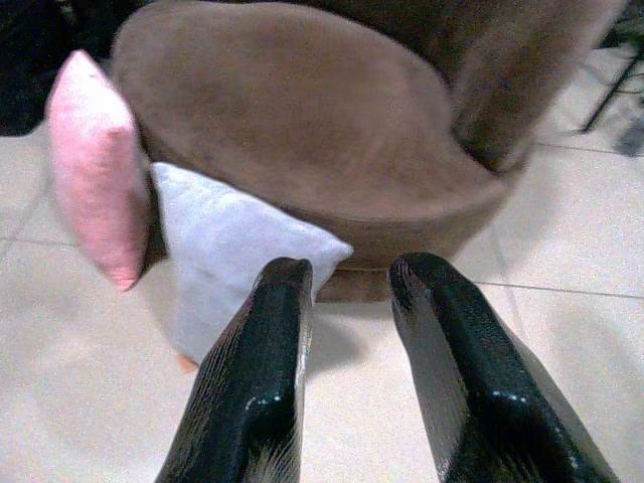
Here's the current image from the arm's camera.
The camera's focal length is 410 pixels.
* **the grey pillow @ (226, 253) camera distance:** 0.507 m.
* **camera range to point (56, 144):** 0.697 m.
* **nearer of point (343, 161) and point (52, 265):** Point (343, 161).
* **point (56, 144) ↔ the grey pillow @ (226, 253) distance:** 0.419 m.
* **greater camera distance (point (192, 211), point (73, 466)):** Point (73, 466).
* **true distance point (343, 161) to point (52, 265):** 0.695 m.
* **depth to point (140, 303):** 0.847 m.
